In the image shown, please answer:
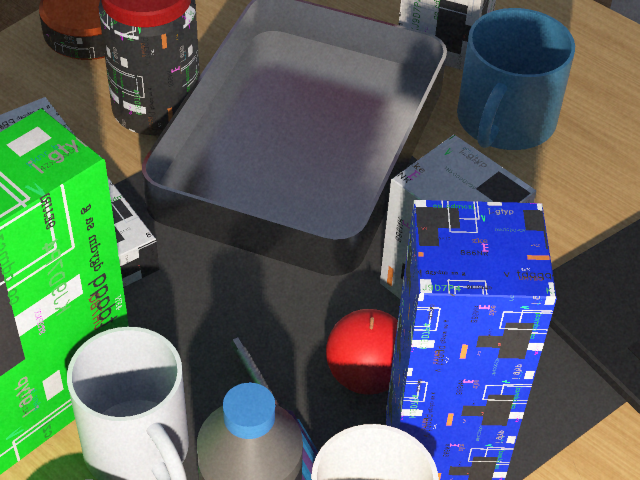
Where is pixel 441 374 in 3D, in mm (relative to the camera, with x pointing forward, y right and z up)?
(705, 70, -78)

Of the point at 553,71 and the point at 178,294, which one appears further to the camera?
the point at 553,71

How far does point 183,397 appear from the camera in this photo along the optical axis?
79.1 cm

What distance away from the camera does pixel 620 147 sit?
3.436 feet

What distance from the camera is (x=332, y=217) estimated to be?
0.977 meters

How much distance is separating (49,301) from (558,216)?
0.438 metres

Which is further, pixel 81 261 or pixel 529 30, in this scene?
pixel 529 30

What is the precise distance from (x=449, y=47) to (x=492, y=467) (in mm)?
444

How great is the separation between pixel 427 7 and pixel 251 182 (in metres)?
0.228

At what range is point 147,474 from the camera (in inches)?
31.61

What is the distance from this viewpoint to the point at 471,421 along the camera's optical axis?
742mm

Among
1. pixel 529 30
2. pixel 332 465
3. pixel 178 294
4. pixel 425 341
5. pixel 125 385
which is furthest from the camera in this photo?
pixel 529 30

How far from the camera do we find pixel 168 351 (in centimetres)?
79.3

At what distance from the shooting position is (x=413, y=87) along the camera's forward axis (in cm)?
108.2

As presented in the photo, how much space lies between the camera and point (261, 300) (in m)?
0.924

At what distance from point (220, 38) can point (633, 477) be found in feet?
1.793

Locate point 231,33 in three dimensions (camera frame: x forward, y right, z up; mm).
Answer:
(1061, -77, 179)
